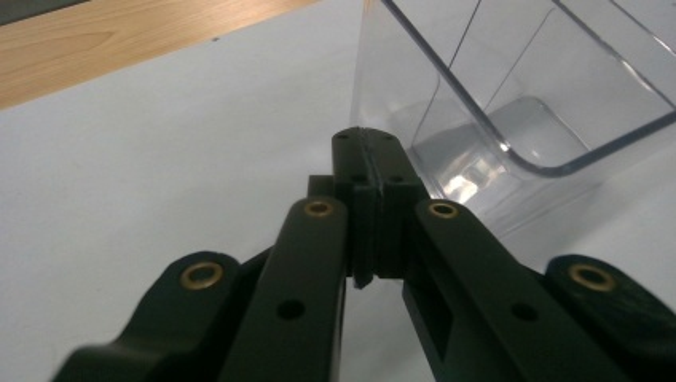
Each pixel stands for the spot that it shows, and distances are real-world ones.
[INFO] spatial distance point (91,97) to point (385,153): 7 in
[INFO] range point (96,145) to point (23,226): 2 in
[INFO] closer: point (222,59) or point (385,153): Point (385,153)
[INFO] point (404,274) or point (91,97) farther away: Point (91,97)
